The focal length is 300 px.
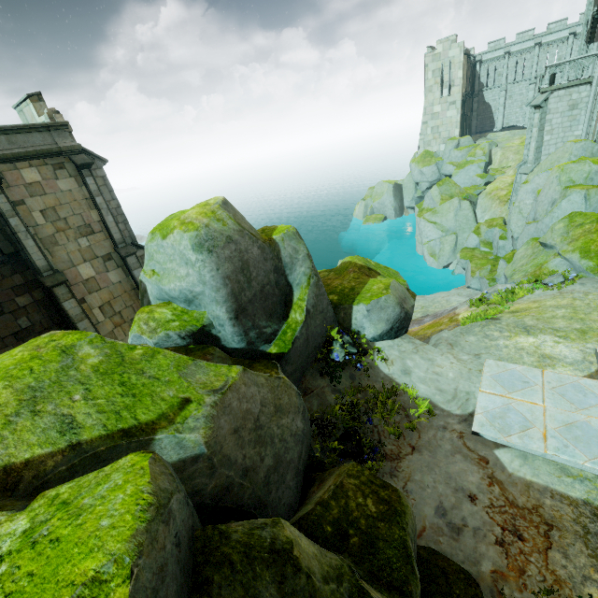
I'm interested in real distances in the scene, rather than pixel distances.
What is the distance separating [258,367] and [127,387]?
236cm

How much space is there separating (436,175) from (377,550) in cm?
4984

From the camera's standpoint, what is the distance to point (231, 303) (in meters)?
5.76

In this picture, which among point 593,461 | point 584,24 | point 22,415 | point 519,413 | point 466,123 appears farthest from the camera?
point 466,123

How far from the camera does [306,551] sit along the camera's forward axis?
2469 millimetres

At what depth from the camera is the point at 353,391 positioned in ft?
22.5

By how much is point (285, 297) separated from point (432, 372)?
13.9ft

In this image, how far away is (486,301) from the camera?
12094 millimetres

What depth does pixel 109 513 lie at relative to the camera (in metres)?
1.78

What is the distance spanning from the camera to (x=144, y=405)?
10.8 feet

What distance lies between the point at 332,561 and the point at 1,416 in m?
3.36

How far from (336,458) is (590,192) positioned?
17177 mm

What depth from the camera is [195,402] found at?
345 centimetres

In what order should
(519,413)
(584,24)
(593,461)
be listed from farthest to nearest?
(584,24) > (519,413) > (593,461)

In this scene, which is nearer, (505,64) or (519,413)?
(519,413)

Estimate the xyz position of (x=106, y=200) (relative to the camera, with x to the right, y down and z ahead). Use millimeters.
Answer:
(-10240, -5257, 15945)

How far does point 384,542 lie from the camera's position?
3.00 meters

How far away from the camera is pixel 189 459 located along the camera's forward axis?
312cm

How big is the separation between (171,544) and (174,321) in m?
4.10

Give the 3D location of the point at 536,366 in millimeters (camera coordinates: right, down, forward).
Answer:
(5816, 1657, 7312)

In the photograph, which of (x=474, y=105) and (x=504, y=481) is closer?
(x=504, y=481)

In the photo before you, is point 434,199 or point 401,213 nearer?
point 434,199

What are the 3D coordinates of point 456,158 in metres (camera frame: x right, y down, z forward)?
(21.98, -19.64, 41.75)
